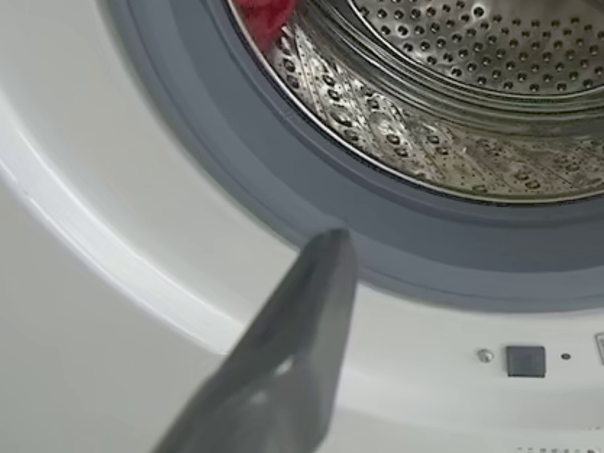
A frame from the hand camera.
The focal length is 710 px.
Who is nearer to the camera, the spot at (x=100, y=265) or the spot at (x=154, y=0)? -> the spot at (x=154, y=0)
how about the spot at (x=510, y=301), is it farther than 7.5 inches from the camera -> yes
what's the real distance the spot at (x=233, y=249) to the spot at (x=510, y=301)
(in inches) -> 5.9 inches
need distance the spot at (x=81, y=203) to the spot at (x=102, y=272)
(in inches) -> 1.5 inches
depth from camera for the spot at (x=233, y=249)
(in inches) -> 15.9 inches
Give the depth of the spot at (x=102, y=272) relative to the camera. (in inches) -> 16.2 inches
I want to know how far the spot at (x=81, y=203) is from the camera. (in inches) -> 16.1 inches
